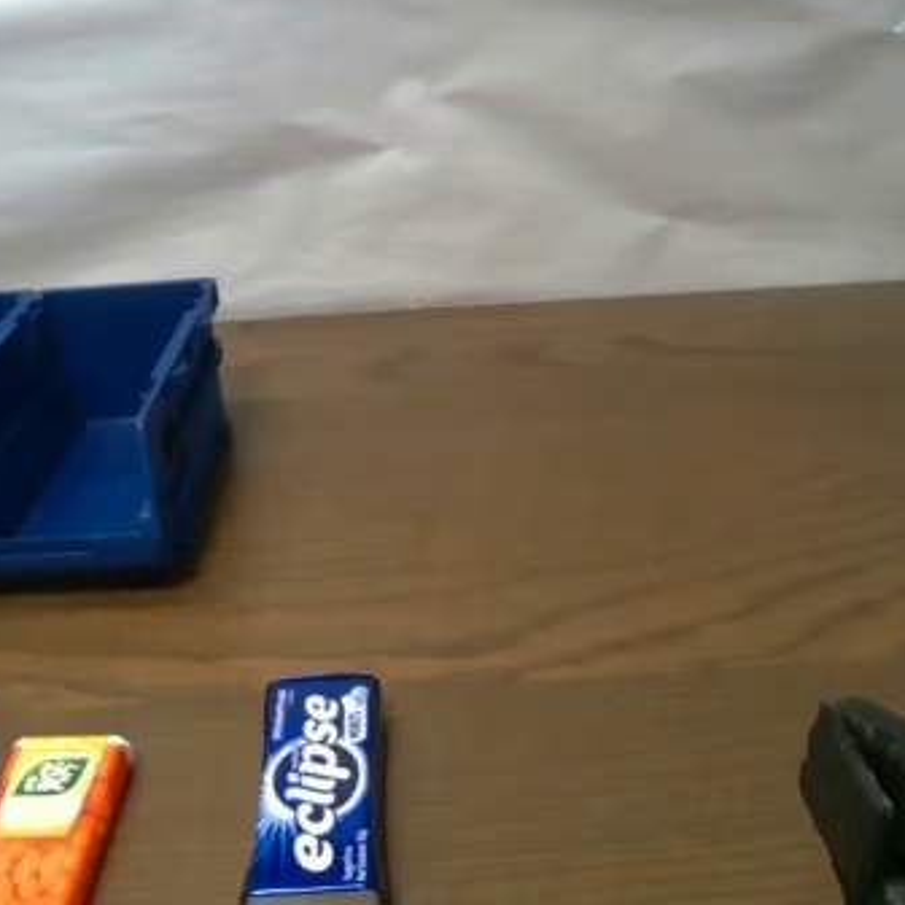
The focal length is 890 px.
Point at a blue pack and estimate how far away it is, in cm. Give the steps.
Pixel: (321, 768)
Edge pixels: (263, 790), (381, 787)
Apparent size = √((381 - 263)² + (790 - 787)²) = 118 px
Actual size ≈ 3.5 cm
Distance from the camera = focal length · actual size / apparent size = 890 · 3.5 / 118 = 26.4 cm
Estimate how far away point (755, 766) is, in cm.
28.4
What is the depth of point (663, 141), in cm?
56.6
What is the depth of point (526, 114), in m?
0.55
